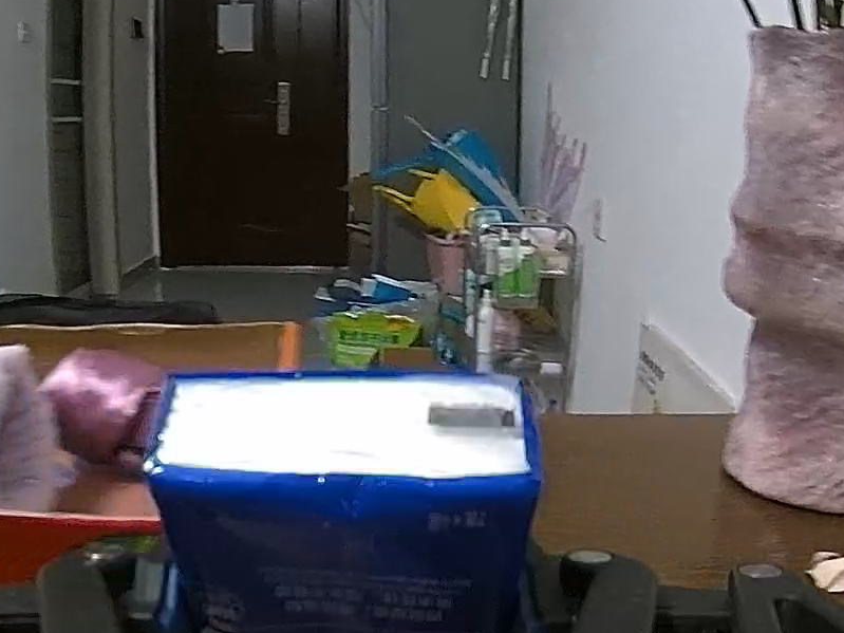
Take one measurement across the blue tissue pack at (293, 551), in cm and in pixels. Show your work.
Physical size ≈ 4.7 cm
Endpoints: (168, 551), (526, 551)
Size in pixels = 526 − 168 = 358 px
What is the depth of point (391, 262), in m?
2.947
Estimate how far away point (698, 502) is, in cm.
37.0
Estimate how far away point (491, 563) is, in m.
0.097
